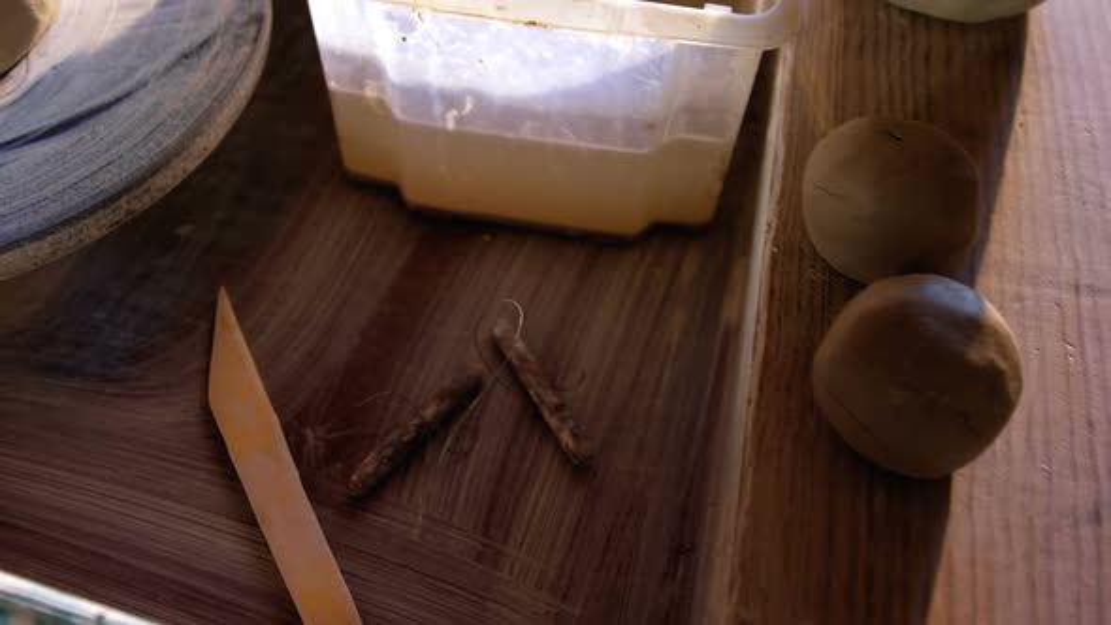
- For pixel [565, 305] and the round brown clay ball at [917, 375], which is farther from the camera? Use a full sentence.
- Of pixel [565, 305] and the round brown clay ball at [917, 375], the one farther from the camera is pixel [565, 305].
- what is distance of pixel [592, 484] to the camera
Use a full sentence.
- In this image, the depth of pixel [592, 484] is roughly 0.614 m.
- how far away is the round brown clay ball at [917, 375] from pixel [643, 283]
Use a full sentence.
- A straight line from pixel [643, 283] to the round brown clay ball at [917, 375] would be 0.242 m long.
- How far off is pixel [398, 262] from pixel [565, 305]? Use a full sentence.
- The Euclidean distance from pixel [565, 305] to pixel [398, 262] measures 0.100 m.
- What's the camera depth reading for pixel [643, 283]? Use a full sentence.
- The photo places pixel [643, 283] at a depth of 0.692 m.
